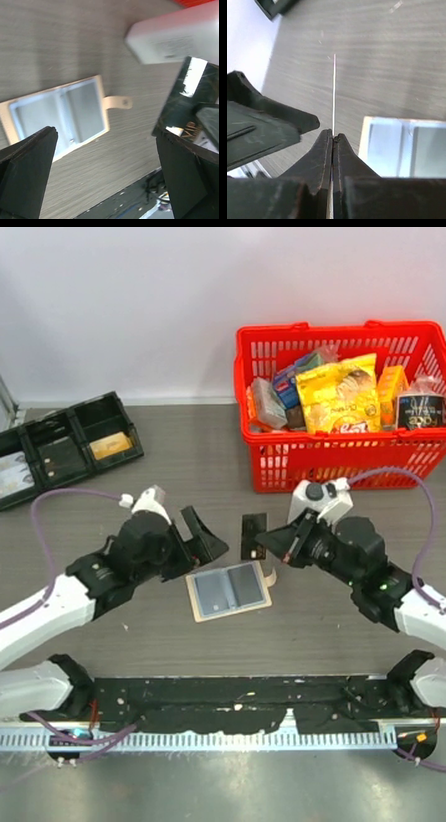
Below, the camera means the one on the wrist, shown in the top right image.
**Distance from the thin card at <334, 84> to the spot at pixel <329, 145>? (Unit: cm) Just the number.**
31.8

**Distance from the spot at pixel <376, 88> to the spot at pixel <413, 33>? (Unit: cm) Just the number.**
8.7

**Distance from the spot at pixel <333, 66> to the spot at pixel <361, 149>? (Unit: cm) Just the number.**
16.8

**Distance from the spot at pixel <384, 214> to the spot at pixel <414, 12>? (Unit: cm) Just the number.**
34.1

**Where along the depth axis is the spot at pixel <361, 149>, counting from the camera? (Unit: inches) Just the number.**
14.0

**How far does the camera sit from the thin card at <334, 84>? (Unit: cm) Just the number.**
43.1

